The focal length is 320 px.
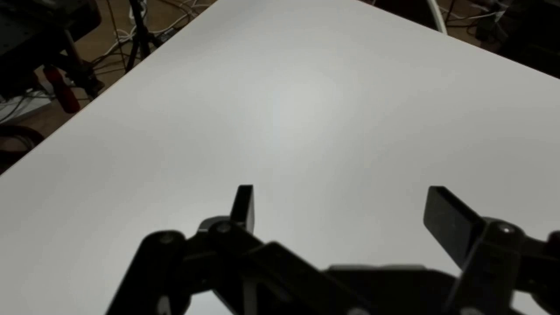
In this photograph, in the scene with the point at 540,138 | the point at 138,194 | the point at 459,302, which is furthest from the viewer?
the point at 540,138

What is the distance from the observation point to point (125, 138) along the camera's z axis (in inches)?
14.87

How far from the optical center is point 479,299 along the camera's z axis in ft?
0.241

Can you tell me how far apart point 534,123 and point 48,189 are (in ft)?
2.178

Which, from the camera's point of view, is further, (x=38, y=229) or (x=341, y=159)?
(x=341, y=159)

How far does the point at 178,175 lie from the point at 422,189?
296 mm

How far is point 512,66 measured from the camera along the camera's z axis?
58.3 cm

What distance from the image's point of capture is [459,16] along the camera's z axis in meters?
2.054

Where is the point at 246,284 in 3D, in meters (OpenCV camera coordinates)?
(-0.010, 0.038, 0.096)

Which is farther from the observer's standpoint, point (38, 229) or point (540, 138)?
point (540, 138)

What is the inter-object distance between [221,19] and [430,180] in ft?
1.335

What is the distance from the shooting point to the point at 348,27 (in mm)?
572

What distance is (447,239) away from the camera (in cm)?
14.0

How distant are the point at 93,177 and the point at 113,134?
6.0cm

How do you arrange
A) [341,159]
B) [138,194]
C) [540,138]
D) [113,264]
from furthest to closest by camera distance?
[540,138]
[341,159]
[138,194]
[113,264]

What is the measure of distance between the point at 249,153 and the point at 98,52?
137.4cm

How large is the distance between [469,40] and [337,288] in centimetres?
228.6

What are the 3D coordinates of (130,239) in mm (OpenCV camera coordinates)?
(-148, 79, 315)

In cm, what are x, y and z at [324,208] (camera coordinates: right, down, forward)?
(4.9, 5.6, 36.6)

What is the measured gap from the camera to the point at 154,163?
365 millimetres

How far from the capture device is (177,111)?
1.350 feet

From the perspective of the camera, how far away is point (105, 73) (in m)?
1.366
